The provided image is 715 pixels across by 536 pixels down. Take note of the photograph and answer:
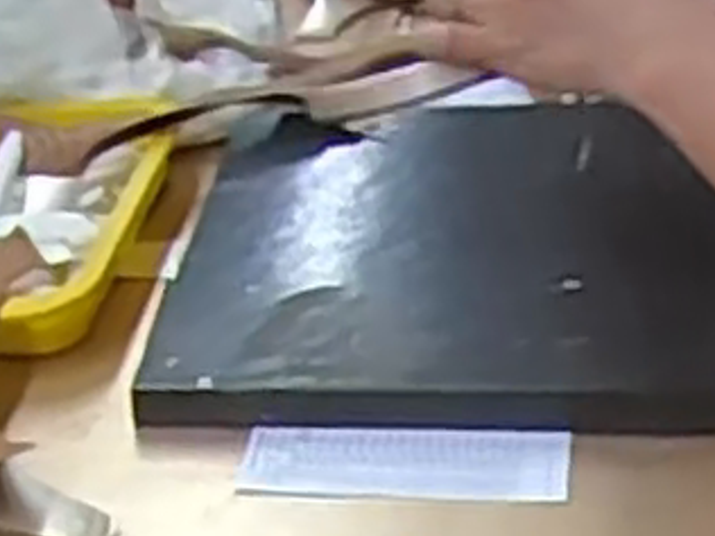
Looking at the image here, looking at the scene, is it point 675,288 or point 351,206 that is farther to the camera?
point 351,206

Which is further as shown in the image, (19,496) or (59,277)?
(59,277)

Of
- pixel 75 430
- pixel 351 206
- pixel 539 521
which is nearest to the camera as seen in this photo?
pixel 539 521

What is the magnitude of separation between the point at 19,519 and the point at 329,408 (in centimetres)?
14.6

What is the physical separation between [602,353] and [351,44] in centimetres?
40.1

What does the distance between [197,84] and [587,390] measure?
1.135 feet

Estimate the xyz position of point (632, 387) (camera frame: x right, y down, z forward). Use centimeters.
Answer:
(11.9, 5.2, 68.4)

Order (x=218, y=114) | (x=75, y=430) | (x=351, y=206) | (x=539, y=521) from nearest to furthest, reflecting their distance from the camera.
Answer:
(x=539, y=521) < (x=75, y=430) < (x=351, y=206) < (x=218, y=114)

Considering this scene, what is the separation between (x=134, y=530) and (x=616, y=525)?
20.1 centimetres

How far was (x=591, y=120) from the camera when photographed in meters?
0.735

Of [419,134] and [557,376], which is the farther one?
[419,134]

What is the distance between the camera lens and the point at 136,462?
697 millimetres

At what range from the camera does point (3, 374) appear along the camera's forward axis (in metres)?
0.763

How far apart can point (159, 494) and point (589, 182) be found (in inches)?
9.88

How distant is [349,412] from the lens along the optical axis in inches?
27.58

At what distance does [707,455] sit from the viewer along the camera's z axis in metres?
0.651

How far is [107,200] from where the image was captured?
872 millimetres

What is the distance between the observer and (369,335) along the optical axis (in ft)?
2.359

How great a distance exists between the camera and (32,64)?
0.989m

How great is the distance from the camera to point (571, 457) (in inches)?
26.81

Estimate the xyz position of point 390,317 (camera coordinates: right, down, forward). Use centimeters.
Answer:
(1.5, 2.3, 73.2)

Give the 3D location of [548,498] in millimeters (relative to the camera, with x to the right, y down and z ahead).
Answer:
(80, 97, 656)

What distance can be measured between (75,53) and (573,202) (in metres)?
0.383
